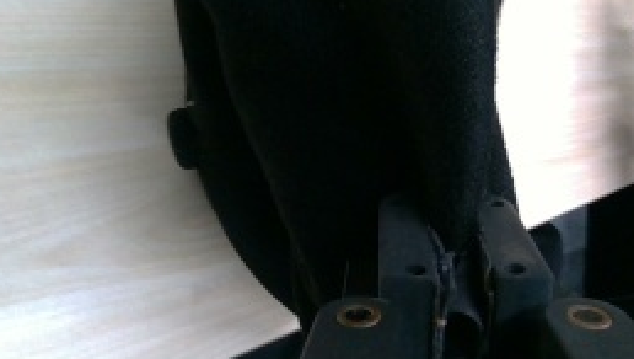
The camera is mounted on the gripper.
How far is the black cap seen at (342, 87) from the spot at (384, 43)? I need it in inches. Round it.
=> Around 1 in.
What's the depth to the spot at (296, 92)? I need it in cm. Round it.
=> Roughly 11 cm from the viewpoint.
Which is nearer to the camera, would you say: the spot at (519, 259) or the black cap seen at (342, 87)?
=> Should be the spot at (519, 259).
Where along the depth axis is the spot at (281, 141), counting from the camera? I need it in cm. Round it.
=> Roughly 12 cm.
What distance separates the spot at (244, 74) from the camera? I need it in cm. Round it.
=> The spot at (244, 74) sits about 11 cm away.
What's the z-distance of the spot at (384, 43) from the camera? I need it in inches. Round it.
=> It's 4 in away.
